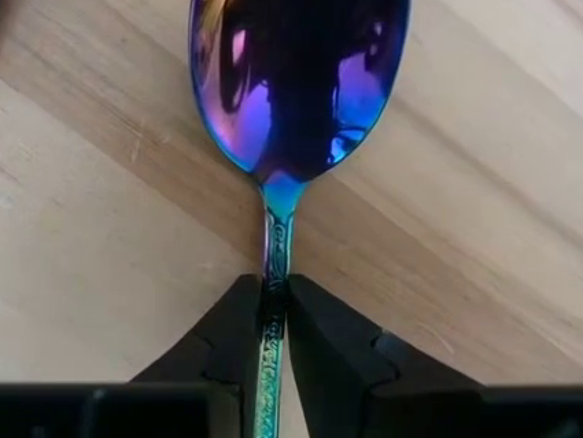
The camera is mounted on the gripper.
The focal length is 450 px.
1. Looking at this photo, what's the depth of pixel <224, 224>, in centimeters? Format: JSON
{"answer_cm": 10.2}
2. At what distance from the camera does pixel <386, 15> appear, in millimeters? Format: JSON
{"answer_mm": 90}
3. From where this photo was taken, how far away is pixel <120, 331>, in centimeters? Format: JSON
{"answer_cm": 10.2}
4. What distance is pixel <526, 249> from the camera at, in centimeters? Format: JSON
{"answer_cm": 11.2}
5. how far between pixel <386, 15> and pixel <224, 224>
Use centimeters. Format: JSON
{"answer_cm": 5.5}
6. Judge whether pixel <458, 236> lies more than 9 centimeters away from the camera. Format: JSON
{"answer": true}
